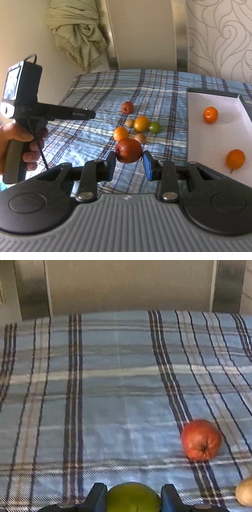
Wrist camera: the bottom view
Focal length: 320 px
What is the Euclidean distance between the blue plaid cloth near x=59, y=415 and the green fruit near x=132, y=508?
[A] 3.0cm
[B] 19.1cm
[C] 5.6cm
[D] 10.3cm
[B]
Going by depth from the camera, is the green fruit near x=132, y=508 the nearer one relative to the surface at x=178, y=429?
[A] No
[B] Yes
[B]
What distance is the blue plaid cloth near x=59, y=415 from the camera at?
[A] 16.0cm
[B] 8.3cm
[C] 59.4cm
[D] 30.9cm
[D]
